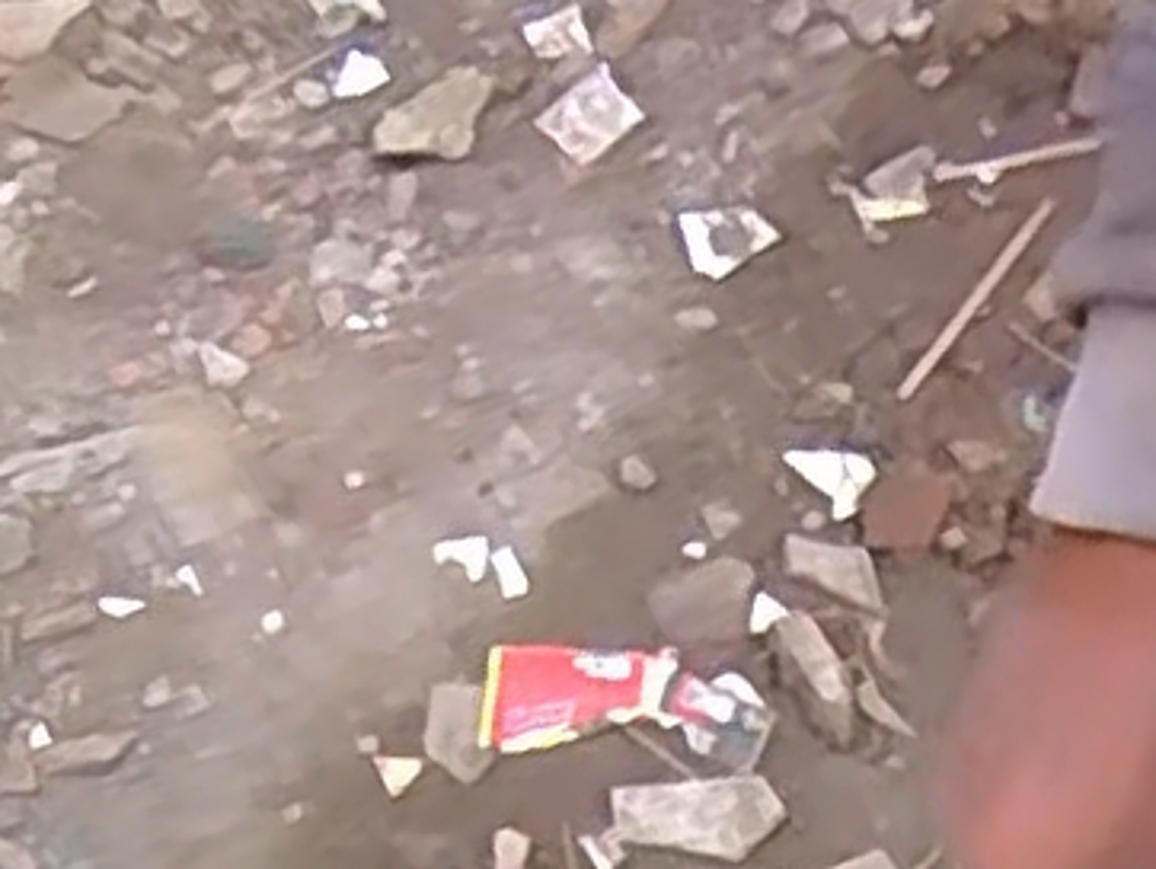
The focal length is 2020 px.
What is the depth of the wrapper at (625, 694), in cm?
150.1
